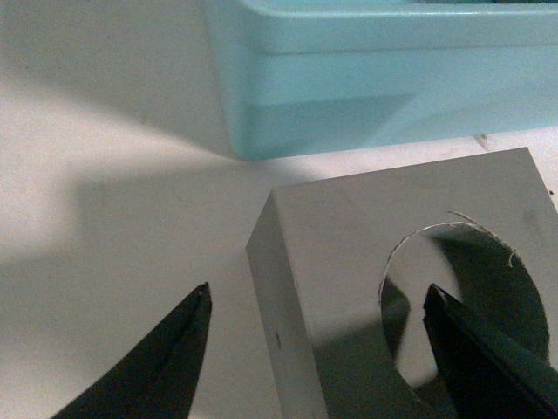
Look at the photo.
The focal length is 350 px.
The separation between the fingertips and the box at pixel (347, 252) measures 1.9 centimeters.
